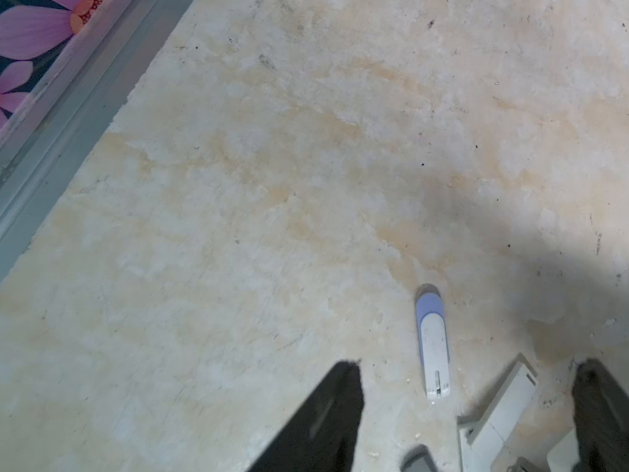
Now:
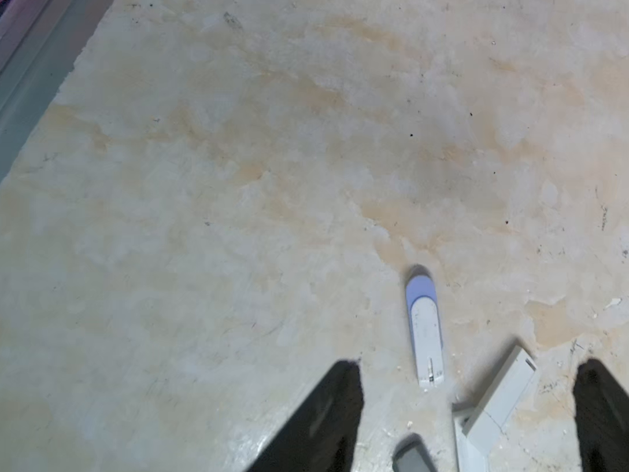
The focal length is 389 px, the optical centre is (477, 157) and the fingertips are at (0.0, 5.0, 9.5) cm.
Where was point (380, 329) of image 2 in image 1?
[391, 343]
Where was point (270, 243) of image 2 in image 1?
[293, 260]
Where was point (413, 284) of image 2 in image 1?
[423, 301]
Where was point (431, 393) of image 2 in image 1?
[438, 406]
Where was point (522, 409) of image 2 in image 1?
[523, 424]
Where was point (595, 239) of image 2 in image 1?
[591, 262]
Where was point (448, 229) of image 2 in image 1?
[455, 251]
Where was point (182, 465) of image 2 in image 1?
[205, 468]
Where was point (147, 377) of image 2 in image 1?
[176, 383]
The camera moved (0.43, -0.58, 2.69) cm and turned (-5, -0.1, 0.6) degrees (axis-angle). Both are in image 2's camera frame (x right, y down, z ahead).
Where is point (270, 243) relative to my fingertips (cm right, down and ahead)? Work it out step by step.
Same point in image 1: (293, 260)
Lens distortion: small
Corrected for the turn = (293, 260) rotated by (5, 0.1, -0.6) degrees = (298, 226)
Shift in x = 298 - 270 = 28 px
Pixels from centre = 298 - 477 = -179 px
Depth = (focal length * move right - pixels from centre * move ahead) / shift = (389 * 0.43 - (-179) * 2.69) / 28 = (167.27 - (-481.51)) / 28 = 648.78 / 28 = 23.2 cm
Right of the camera: about -12.3 cm
Down from the camera: about 4.8 cm
From the fingertips = (right, down, depth) - fingertips = (-12.3, 4.8, 23.2) - (0.0, 5.0, 9.5) = (-12.3, -0.2, 13.7) cm
Would the fingertips close on that exact spot? no
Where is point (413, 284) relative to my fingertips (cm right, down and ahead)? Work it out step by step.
Same point in image 1: (423, 301)
Lens distortion: small, but non-square pixels can throw off triangulation
Depth by eye: about 23.6 cm
Right of the camera: about -3.9 cm
Down from the camera: about 7.2 cm
From the fingertips = (right, down, depth) - fingertips = (-3.9, 7.2, 23.6) - (0.0, 5.0, 9.5) = (-3.9, 2.2, 14.1) cm
Would the fingertips close on that exact spot? no
